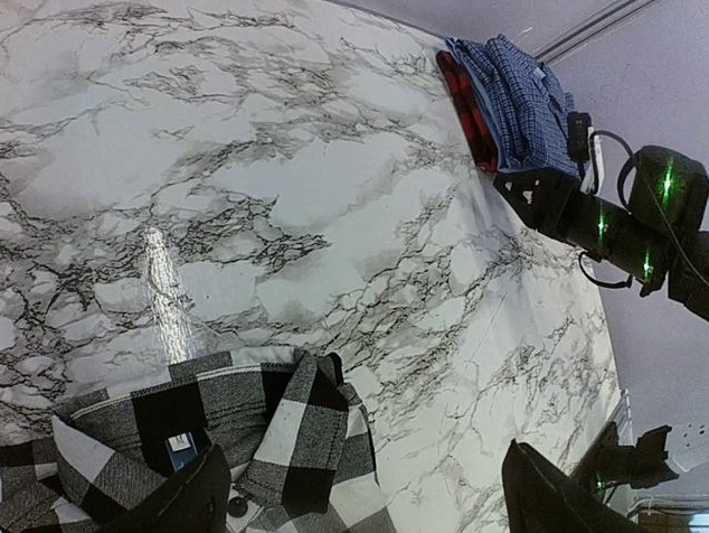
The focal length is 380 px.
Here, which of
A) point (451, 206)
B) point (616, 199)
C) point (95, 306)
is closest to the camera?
point (95, 306)

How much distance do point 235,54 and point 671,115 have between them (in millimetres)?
721

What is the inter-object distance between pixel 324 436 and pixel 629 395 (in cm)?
74.0

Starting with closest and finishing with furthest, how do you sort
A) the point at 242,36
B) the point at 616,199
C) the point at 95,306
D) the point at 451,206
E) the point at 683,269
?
the point at 95,306 → the point at 683,269 → the point at 242,36 → the point at 451,206 → the point at 616,199

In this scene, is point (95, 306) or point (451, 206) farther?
point (451, 206)

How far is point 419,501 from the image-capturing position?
11.38 inches

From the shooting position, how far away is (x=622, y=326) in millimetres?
620

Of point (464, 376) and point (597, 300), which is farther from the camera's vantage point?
point (597, 300)

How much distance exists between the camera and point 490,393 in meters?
0.371

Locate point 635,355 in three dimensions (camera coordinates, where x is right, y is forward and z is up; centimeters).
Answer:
(56.6, 59.9, -17.7)

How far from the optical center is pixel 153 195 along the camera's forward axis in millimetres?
239

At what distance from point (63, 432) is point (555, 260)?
61.2 cm

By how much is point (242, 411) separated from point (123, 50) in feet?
0.988

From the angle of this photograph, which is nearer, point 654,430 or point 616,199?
point 654,430

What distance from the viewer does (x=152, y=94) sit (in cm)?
25.3

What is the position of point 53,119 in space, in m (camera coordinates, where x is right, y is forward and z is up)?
(-0.223, 0.203, 0.109)

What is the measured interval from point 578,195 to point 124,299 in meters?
0.403

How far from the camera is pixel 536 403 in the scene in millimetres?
416

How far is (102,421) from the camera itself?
0.161 m

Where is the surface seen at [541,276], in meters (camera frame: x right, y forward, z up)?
(0.266, 0.492, -0.013)

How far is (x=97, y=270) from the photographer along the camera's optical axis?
206 mm

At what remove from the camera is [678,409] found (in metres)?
0.524

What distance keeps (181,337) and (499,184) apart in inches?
14.01
